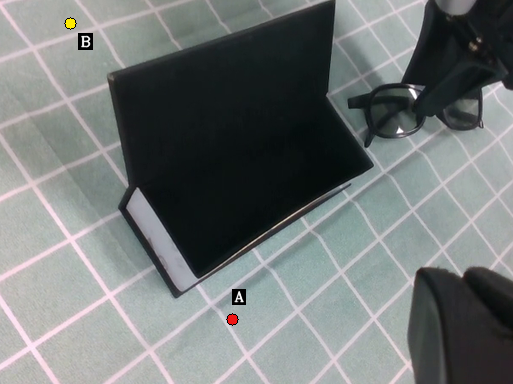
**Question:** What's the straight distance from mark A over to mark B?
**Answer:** 22.5 centimeters

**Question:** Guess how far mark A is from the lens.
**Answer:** 31.5 centimeters

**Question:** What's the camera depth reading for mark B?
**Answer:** 35.2 centimeters

